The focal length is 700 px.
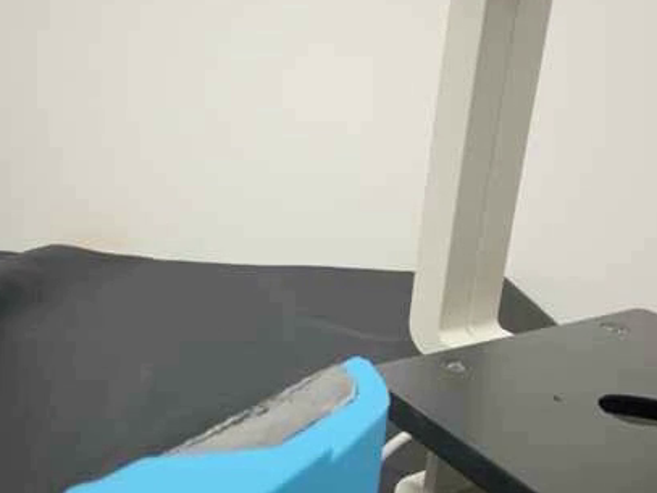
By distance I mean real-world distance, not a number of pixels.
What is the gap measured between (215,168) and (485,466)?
805mm

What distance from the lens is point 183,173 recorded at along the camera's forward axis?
1018mm

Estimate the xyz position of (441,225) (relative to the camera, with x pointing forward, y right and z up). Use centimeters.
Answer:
(38.2, 6.0, 1.1)

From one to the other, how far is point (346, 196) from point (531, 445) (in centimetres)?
76.2

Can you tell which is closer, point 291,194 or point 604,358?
point 604,358

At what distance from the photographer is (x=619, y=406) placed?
0.344 metres

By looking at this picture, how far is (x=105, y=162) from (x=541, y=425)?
851 millimetres

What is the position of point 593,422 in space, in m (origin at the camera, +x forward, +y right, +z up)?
(0.307, 0.113, -0.076)

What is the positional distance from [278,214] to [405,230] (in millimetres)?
189

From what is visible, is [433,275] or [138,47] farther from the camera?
[138,47]

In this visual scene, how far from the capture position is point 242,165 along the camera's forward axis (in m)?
1.014

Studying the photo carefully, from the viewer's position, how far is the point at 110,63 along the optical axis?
97.7 cm

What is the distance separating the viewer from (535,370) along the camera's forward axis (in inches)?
14.34

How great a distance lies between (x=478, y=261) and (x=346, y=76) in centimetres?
63.8

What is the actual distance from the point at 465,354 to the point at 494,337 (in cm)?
4.0

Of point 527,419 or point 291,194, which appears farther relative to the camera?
point 291,194

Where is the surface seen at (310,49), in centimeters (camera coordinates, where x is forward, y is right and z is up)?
(96.9, -2.5, 26.5)

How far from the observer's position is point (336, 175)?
3.340 feet

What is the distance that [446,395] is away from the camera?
0.325 meters

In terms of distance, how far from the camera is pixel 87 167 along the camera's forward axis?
1018 millimetres

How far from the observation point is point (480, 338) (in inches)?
16.02
